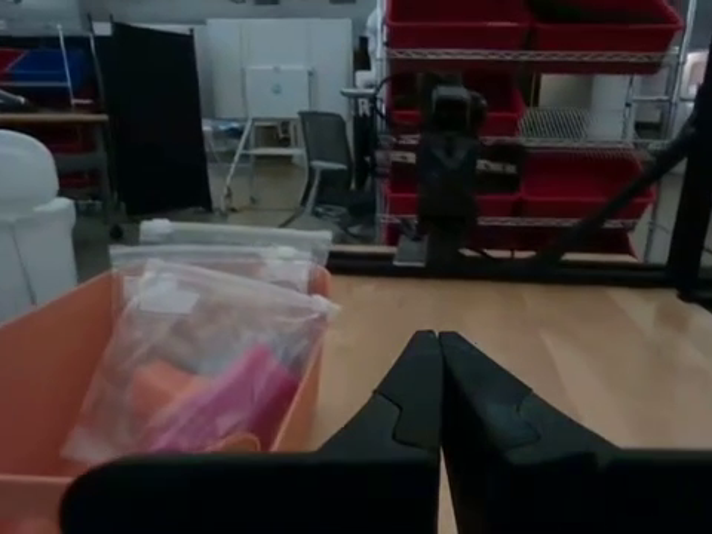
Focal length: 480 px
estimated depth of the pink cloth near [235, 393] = 0.336 m
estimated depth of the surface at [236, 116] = 5.198 m
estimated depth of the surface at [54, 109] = 4.287 m
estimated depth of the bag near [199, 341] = 0.369 m
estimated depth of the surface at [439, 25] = 1.846 m
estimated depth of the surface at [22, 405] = 0.322 m
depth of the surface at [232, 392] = 0.337 m
